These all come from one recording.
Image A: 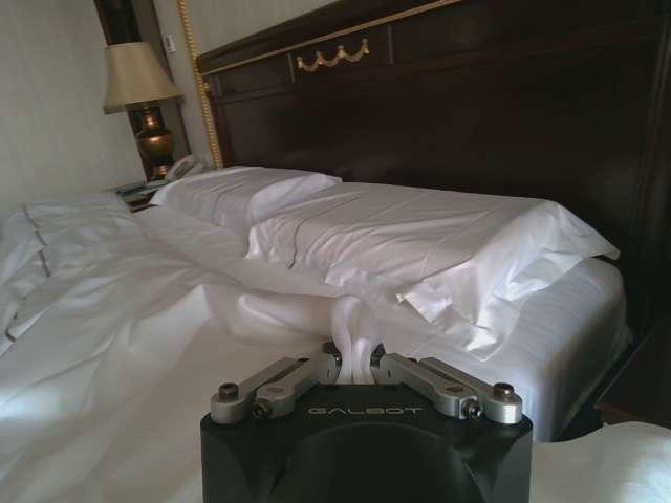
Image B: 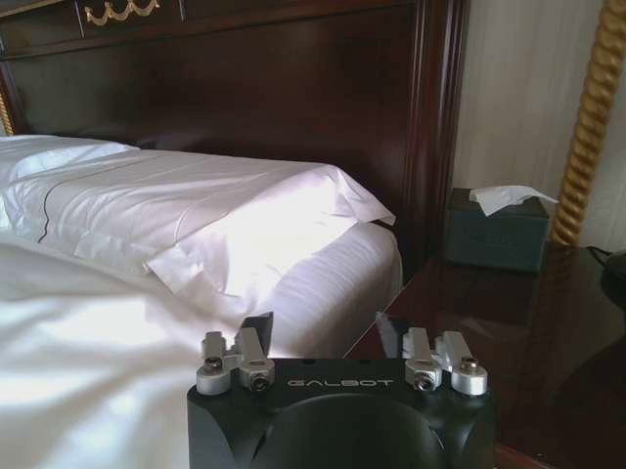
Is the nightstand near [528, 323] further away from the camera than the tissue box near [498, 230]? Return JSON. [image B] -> {"estimate": false}
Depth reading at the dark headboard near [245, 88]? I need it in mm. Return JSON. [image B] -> {"estimate_mm": 926}
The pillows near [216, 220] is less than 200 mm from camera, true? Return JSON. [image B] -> {"estimate": false}
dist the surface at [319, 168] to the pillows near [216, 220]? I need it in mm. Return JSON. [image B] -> {"estimate_mm": 269}
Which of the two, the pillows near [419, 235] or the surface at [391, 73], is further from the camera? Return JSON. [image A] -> {"estimate": "surface at [391, 73]"}
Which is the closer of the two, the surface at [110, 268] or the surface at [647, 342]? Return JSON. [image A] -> {"estimate": "surface at [647, 342]"}
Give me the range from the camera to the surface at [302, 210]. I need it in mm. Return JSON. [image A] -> {"estimate_mm": 1067}
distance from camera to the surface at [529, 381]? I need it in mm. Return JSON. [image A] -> {"estimate_mm": 557}
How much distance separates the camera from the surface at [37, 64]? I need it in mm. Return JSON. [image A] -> {"estimate_mm": 2931}
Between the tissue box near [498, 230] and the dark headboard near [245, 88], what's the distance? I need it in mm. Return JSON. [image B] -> {"estimate_mm": 689}
